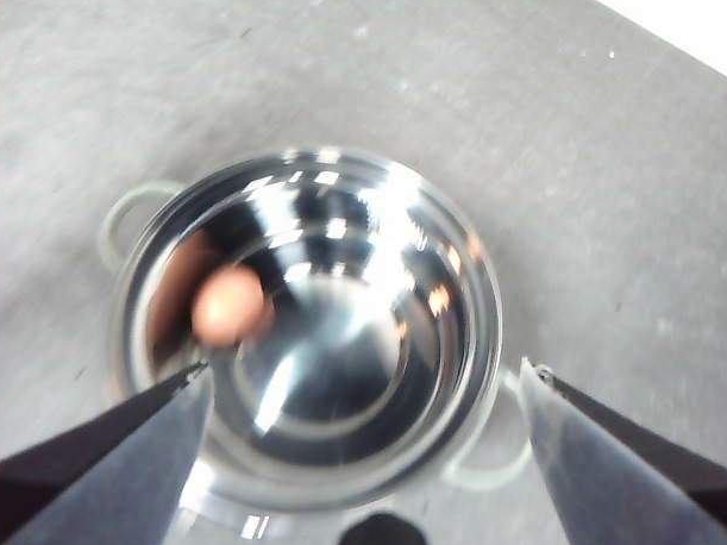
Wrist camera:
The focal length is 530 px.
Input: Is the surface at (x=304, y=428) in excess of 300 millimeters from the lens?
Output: yes
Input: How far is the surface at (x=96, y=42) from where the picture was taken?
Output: 553 millimeters
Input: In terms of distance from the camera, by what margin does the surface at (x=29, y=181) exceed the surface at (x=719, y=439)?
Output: 84 millimeters
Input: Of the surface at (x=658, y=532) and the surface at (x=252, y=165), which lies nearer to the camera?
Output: the surface at (x=658, y=532)
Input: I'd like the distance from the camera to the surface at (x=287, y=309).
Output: 425 millimeters
